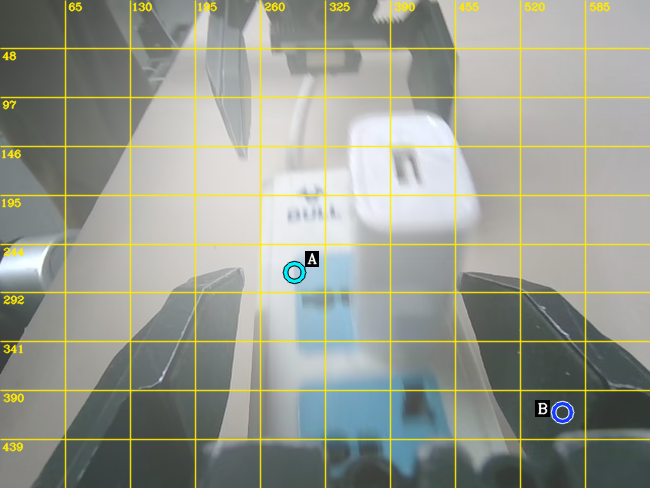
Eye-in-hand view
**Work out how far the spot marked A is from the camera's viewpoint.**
The estimated depth of the spot marked A from the camera is 0.116 meters.

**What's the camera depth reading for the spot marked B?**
In this image, the depth of the spot marked B is roughly 0.065 meters.

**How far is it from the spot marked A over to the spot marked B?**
The segment joining the spot marked A and the spot marked B has a length of 0.072 meters.

